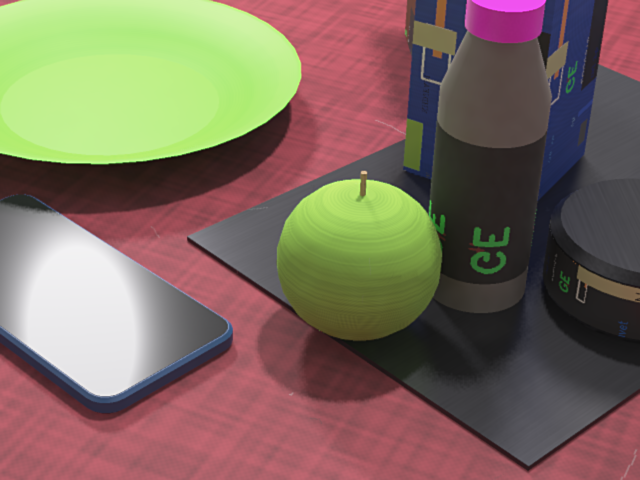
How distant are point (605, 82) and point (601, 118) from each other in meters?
0.044

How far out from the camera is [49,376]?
541mm

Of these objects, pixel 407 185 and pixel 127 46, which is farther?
pixel 127 46

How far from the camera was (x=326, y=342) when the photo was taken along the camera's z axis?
0.570 metres

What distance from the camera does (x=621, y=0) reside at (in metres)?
0.880

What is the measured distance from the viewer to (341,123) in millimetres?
730

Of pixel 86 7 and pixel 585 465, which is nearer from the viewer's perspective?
pixel 585 465

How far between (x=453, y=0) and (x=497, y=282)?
0.135 meters

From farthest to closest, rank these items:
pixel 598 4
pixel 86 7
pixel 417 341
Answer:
1. pixel 86 7
2. pixel 598 4
3. pixel 417 341

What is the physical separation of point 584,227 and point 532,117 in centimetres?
6.6

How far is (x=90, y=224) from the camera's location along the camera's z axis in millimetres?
640

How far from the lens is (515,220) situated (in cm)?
56.5

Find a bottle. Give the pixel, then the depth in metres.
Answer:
(490, 156), 0.545 metres

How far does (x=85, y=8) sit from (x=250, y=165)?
0.577 ft

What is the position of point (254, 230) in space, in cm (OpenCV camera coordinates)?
(-3.0, -0.4, 63.6)

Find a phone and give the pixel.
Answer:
(94,311)

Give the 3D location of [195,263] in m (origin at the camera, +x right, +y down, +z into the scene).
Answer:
(-0.056, 0.011, 0.616)

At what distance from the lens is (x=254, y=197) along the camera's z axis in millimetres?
665

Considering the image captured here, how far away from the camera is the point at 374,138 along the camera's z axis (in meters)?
0.718
